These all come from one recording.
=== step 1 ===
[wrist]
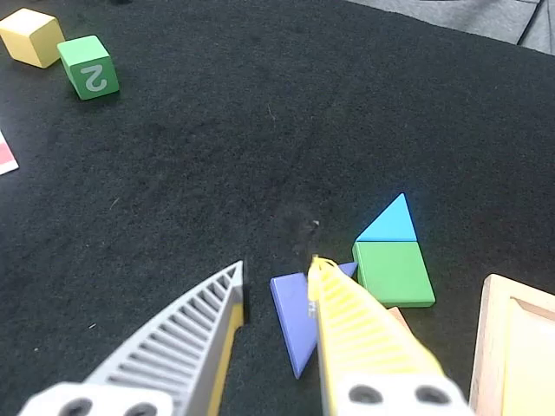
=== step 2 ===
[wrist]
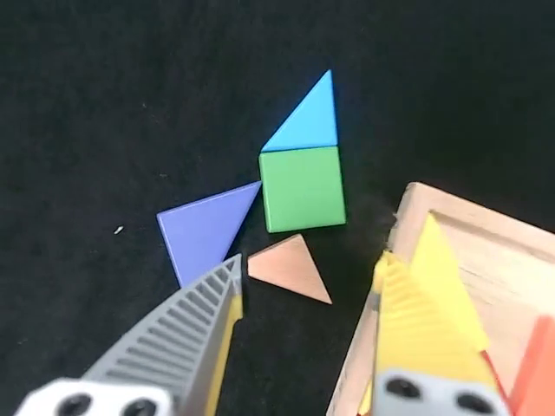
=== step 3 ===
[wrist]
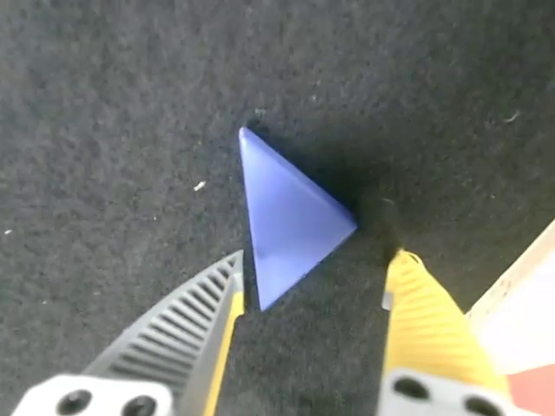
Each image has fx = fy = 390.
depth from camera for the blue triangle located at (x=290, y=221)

5 inches from the camera.

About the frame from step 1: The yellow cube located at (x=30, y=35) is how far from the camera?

Estimated at 10 inches.

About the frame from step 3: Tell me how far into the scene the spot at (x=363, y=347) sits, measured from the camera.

It's about 6 inches away.

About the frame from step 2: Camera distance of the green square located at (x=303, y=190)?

7 inches.

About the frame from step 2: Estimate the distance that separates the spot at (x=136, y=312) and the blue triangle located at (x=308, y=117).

Best guess: 4 inches.

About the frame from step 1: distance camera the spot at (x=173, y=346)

Around 4 inches.

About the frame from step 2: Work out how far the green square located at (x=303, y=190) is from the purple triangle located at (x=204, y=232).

Close to 2 inches.

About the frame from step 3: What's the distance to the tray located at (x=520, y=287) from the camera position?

6 inches.

